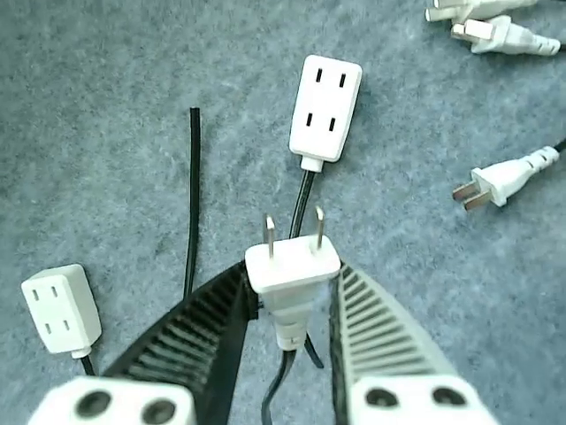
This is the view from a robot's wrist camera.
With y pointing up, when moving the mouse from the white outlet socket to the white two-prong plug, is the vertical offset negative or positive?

Negative

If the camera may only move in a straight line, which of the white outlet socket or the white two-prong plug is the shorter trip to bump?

The white two-prong plug

